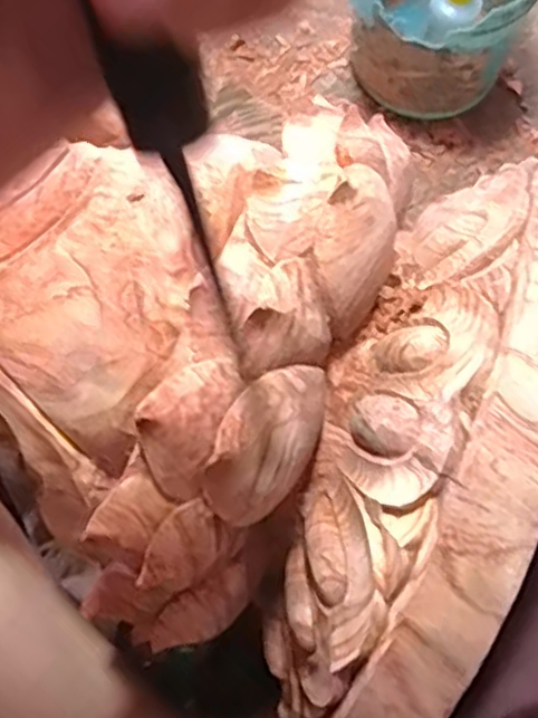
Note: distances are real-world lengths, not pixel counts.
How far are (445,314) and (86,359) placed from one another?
121 mm

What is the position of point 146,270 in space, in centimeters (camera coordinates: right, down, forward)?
(-4.2, -3.0, 26.9)

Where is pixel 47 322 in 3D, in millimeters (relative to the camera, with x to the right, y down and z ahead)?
(-75, -13, 271)

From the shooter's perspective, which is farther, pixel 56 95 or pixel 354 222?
pixel 354 222

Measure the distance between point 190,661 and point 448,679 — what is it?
24.5 cm

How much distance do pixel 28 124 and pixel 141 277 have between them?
13.2 cm

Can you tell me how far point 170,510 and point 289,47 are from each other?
1.276 ft

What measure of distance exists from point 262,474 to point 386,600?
5.2 centimetres

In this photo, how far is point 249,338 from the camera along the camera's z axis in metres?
0.240

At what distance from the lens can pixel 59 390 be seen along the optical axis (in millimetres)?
274

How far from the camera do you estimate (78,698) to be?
1.196 feet

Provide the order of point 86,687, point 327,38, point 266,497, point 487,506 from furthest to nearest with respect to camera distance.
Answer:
point 327,38, point 86,687, point 266,497, point 487,506

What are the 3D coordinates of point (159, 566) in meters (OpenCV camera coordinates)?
(-0.035, 0.065, 0.258)

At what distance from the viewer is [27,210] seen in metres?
0.277

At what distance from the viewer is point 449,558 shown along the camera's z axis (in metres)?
0.227

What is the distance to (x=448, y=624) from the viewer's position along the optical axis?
0.760 ft

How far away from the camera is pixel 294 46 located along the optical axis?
538 millimetres

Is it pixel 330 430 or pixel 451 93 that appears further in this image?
pixel 451 93

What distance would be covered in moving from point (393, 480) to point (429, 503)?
0.015 meters

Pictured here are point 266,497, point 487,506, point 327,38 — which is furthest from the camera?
point 327,38

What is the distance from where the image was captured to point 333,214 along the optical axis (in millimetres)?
251

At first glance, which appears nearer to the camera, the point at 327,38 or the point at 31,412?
the point at 31,412

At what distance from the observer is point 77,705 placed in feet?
1.195
